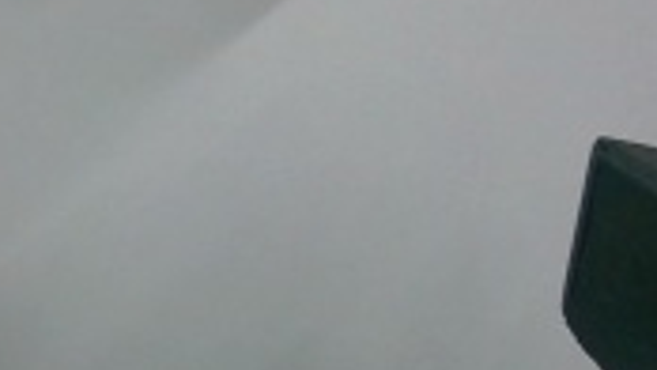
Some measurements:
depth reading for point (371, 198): 16.6 cm
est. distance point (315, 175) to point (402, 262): 2.6 cm
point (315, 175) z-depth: 16.9 cm
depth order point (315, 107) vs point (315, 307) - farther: Point (315, 107)
